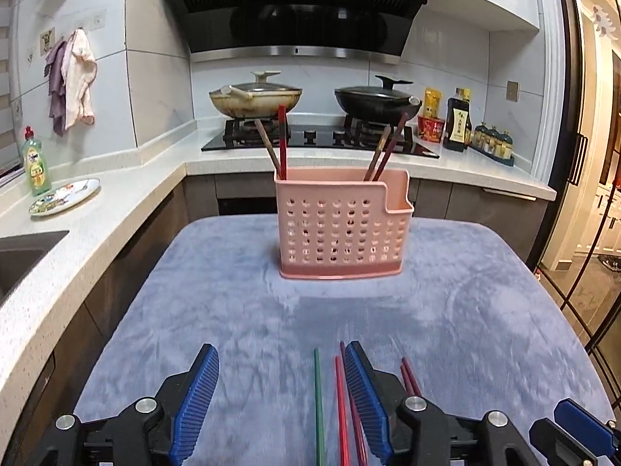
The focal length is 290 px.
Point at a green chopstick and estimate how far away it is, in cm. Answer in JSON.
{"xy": [319, 420], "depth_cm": 24.3}
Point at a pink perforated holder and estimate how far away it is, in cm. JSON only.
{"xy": [343, 225], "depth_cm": 36.3}
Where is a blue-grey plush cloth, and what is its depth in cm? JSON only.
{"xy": [485, 341], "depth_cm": 29.4}
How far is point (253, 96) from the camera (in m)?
0.760
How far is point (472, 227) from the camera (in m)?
0.535
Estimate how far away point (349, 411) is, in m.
0.250
